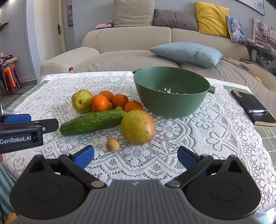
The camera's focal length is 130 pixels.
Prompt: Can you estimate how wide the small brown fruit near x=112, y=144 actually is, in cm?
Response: 2.6

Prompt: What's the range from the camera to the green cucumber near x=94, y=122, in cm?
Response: 26.0

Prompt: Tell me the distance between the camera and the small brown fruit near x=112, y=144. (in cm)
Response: 22.6

